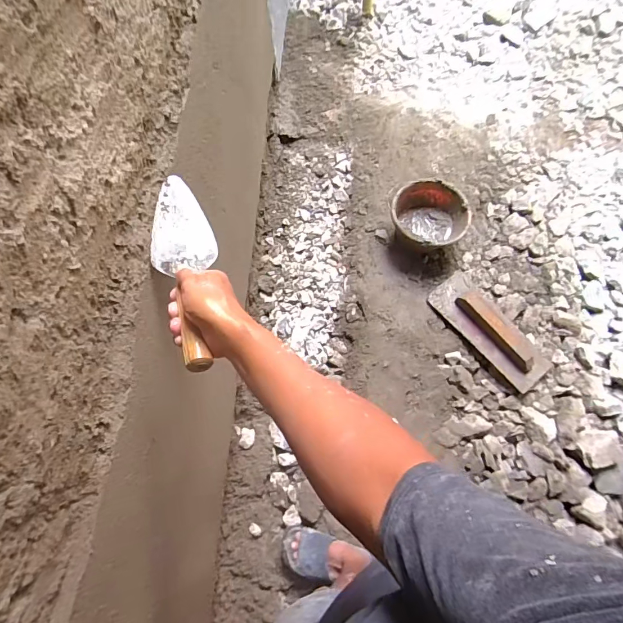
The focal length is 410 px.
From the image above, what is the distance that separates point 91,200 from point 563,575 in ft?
1.731

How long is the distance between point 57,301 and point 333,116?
58.93 inches

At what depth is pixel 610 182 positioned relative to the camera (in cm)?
160.7

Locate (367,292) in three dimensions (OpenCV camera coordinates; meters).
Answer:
(0.190, -0.063, 1.391)

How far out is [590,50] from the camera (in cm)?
183.6

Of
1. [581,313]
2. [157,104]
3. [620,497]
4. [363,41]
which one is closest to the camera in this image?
[157,104]

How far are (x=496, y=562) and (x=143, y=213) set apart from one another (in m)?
0.570

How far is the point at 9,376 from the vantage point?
1.164 feet

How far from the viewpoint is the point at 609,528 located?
1.248 meters

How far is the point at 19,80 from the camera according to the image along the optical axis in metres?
0.359

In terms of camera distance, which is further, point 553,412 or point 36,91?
point 553,412

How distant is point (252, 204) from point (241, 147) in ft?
0.629

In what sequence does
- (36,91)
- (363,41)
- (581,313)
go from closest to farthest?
(36,91), (581,313), (363,41)

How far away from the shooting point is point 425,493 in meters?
0.306

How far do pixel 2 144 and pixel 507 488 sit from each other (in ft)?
4.716

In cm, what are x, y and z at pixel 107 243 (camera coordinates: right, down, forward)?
(-25.8, -8.5, 51.6)

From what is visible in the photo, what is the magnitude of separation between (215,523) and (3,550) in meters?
0.757

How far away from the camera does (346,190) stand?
1.544 meters

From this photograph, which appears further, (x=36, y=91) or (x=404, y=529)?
(x=36, y=91)

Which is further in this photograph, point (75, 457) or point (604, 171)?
point (604, 171)

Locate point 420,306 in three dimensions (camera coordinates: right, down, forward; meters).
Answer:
(0.366, -0.015, 1.389)

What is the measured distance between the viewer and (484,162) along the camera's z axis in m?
1.604

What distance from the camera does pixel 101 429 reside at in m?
0.503
